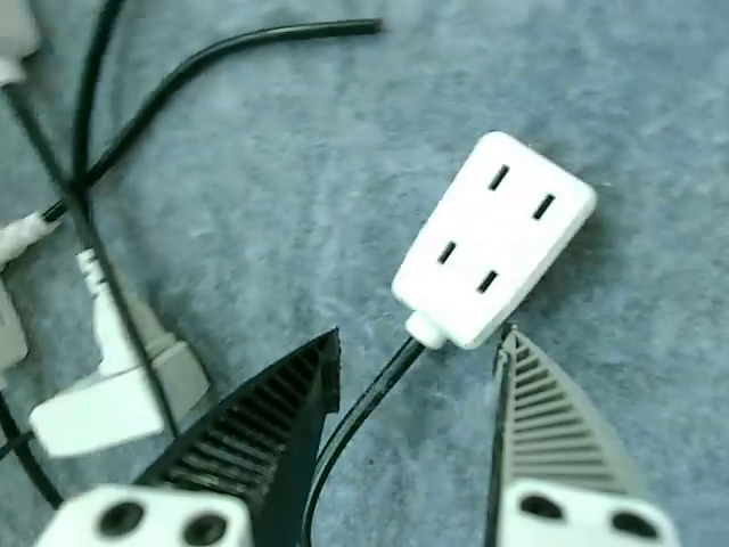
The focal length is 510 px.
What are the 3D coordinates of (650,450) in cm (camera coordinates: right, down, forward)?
(8.3, 5.1, 14.9)

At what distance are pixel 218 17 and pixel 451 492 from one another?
0.159 m

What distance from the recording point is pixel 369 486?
0.569 feet

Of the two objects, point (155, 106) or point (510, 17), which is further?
point (155, 106)

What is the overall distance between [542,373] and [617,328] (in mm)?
48

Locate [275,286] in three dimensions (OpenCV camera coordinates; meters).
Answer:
(-0.028, 0.004, 0.161)

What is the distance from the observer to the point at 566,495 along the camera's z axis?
7.7 centimetres

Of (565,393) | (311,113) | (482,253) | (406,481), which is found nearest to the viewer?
(565,393)

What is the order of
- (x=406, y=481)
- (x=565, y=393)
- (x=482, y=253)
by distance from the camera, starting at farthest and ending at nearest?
(x=406, y=481) > (x=482, y=253) > (x=565, y=393)

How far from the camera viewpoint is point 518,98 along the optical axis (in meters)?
0.130

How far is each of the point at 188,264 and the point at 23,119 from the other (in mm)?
62

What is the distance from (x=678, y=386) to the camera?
14.2 centimetres

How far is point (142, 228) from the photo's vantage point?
0.543 ft

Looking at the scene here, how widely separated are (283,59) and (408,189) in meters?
0.049

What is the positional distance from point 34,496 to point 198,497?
0.187m

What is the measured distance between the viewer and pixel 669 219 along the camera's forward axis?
13.1 cm

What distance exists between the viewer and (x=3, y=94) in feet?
0.488

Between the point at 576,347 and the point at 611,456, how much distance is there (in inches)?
2.52

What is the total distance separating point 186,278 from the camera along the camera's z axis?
0.167m

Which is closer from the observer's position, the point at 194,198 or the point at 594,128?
the point at 594,128

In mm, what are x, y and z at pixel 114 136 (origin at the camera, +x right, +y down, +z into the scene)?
(-76, -42, 159)

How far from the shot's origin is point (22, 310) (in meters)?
0.187

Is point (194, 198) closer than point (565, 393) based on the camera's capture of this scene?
No
